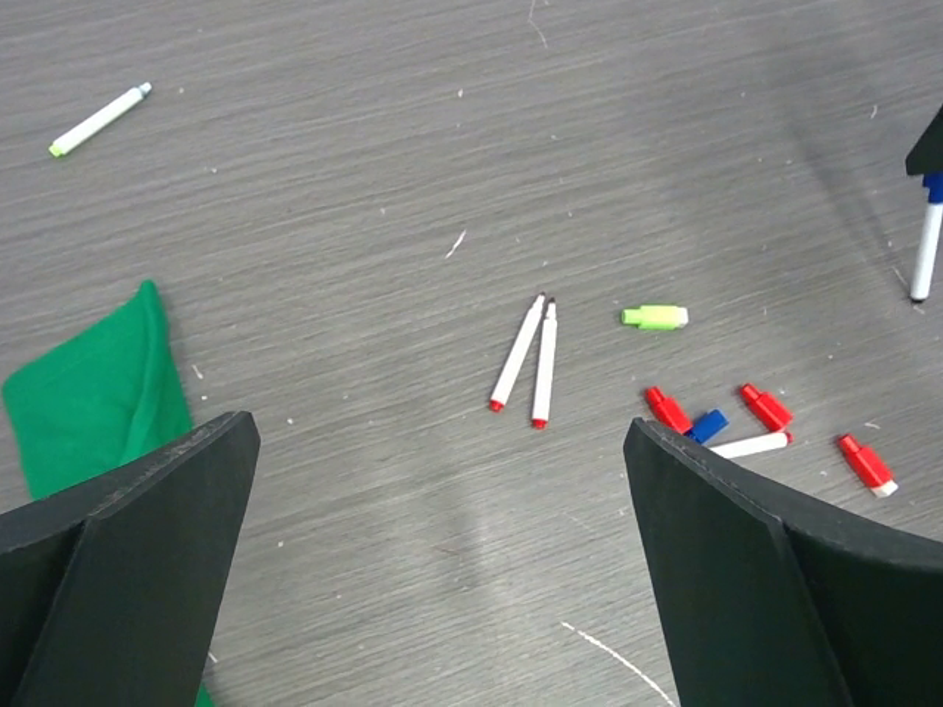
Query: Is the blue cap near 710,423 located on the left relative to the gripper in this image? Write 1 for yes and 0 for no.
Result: 0
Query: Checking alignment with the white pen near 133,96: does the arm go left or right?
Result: Left.
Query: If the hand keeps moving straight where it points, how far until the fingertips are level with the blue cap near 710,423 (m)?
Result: Approx. 0.137 meters.
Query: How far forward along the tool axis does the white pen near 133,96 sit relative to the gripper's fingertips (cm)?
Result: Approx. 34.4 centimeters.
